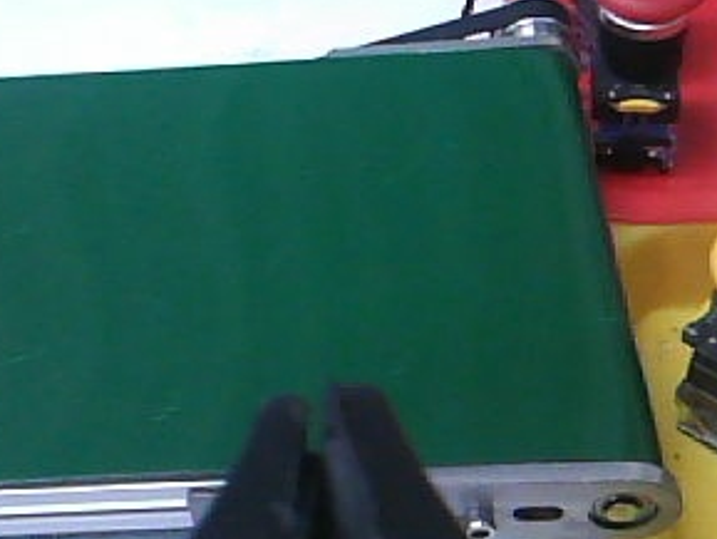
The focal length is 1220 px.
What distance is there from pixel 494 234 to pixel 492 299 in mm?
22

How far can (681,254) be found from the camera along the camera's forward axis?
0.388 metres

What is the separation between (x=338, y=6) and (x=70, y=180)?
0.197m

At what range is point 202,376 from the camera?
311 mm

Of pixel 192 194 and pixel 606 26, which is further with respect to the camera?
pixel 606 26

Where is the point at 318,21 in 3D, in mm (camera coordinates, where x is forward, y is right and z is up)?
(512, -17, 105)

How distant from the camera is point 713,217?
1.266 ft

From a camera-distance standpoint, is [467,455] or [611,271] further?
[611,271]

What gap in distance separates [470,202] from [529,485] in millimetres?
89

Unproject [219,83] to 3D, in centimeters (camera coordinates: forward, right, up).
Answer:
(38.1, -4.4, 5.9)

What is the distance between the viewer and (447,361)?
31.0 cm

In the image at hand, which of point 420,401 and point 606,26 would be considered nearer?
point 420,401

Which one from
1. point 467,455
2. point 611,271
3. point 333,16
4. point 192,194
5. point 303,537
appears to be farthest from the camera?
point 333,16

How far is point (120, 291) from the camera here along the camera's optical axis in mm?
330

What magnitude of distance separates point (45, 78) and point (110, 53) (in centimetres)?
12.4

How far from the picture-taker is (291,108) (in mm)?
372

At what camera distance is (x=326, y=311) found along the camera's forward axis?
1.058 feet

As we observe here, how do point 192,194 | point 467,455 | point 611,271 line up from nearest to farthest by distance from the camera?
point 467,455 < point 611,271 < point 192,194

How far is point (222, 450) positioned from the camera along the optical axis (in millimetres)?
297

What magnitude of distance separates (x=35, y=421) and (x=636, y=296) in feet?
0.636

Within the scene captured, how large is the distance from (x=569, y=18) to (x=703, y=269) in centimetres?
9.0

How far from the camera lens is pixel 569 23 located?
15.44 inches

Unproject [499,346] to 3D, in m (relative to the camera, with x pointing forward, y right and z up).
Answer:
(0.312, 0.035, -0.019)
